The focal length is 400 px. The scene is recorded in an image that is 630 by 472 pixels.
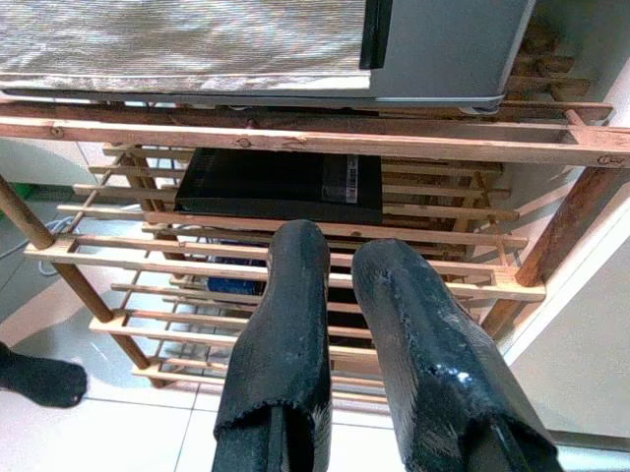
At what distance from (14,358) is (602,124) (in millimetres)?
1080

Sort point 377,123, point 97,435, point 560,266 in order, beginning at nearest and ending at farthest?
point 377,123 → point 560,266 → point 97,435

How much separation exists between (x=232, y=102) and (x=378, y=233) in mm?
259

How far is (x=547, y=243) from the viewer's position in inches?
16.41

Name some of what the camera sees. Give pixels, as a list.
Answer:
- flat black box [281, 188]

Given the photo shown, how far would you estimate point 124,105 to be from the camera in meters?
0.362

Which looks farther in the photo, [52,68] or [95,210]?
[95,210]

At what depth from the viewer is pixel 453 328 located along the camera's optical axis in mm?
64

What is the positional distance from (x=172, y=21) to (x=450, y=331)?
0.983 ft

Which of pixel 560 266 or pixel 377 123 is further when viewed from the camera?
pixel 560 266

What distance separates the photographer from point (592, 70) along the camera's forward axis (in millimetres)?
386

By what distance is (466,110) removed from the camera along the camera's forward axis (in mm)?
324

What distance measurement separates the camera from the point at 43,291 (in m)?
0.960

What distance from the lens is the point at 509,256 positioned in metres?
0.498

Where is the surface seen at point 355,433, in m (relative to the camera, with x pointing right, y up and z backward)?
(0.077, -0.389, -0.777)

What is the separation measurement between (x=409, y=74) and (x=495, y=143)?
0.085m

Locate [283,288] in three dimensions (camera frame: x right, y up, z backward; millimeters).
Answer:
(-6, -10, -73)

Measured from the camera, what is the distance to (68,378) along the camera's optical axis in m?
0.825
